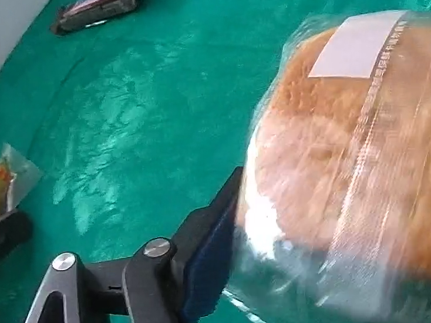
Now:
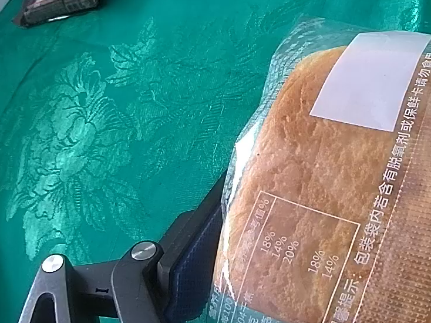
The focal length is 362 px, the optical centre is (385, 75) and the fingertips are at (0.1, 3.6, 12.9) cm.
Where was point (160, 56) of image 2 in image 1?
[206, 43]
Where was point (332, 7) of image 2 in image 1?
out of view
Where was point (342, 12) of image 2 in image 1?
out of view
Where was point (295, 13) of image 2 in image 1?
out of view
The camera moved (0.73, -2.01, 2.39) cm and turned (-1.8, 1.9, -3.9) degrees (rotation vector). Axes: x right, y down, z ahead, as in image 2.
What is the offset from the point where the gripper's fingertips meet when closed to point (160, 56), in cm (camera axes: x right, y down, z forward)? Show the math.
Same point in image 1: (206, 43)
Lens distortion: large, but it has little effect on this depth
Without the rotation = (206, 43) rotated by (1.8, -1.9, 3.9) degrees = (193, 18)
Parallax in y = 18 - 56 = -38 px
Pixels from centre = 18 - 75 = -57 px
Depth = (focal length · move down - pixels from centre · move ahead) / parallax = (362 · (-2.01) - (-57) · 2.39) / (-38) = (-727.62 - (-136.23)) / (-38) = -591.39 / (-38) = 15.6 cm
Right of the camera ≈ -11.3 cm
Down from the camera ≈ -0.9 cm
Offset = (right, down, depth) - fingertips = (-11.3, -0.9, 15.6) - (0.1, 3.6, 12.9) = (-11.4, -4.5, 2.7) cm
Between the fingers? no
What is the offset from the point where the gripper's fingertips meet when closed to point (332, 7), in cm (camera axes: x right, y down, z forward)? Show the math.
Same point in image 1: out of view, so can't triangulate
Estimated depth ≈ 16.2 cm
Right of the camera = (x - centre x) · depth / focal length = (332 - 385) · 16.2 / 362 = -2.4 cm
Down from the camera = (y - centre y) · depth / focal length = (7 - 75) · 16.2 / 362 = -3.0 cm
Offset = (right, down, depth) - fingertips = (-2.4, -3.0, 16.2) - (0.1, 3.6, 12.9) = (-2.5, -6.6, 3.3) cm
Between the fingers? no
